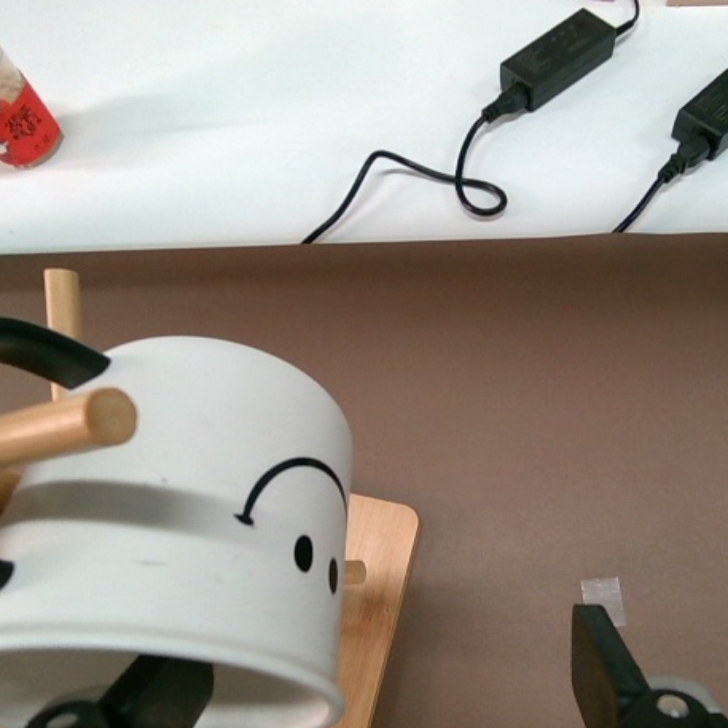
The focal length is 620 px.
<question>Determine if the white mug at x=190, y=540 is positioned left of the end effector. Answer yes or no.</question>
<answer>yes</answer>
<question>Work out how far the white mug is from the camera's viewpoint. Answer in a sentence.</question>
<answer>I'd estimate 13.1cm.</answer>
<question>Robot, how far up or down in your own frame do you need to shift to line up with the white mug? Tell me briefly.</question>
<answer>Target offset 3.3cm up.</answer>
